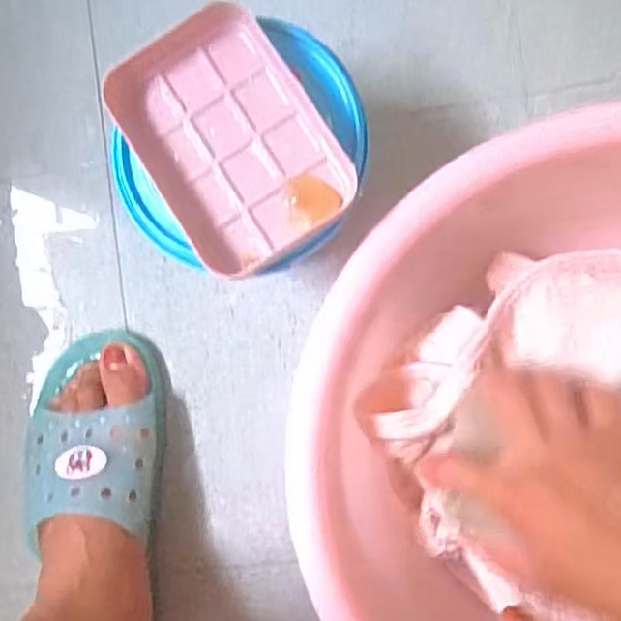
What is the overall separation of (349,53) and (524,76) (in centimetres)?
12.0

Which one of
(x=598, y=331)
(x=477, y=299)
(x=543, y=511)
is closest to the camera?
(x=543, y=511)

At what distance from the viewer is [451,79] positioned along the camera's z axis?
48.5 cm

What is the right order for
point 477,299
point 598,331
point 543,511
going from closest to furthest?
point 543,511, point 598,331, point 477,299

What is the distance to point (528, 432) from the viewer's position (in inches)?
14.11

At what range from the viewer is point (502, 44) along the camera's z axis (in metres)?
0.48

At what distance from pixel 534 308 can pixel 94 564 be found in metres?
0.31

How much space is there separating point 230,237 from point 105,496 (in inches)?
7.66

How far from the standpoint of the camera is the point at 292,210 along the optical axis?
14.16 inches

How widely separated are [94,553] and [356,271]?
0.764 feet

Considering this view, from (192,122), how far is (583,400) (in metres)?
0.25

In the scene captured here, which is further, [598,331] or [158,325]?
[158,325]

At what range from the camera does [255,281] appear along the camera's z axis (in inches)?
19.29

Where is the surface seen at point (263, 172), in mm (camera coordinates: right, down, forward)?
(-24, -71, 363)

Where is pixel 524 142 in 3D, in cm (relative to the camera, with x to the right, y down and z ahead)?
(10.9, -8.5, 35.9)

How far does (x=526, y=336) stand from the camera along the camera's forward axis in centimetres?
42.3

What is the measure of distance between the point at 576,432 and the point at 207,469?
10.09 inches

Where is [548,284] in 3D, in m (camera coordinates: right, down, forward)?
(0.146, -0.016, 0.432)

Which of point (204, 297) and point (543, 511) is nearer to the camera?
point (543, 511)

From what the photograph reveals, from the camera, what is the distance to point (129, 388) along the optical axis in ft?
1.57

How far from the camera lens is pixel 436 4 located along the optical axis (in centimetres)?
48.9

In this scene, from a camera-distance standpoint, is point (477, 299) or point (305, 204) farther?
point (477, 299)

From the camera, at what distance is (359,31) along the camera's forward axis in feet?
1.60
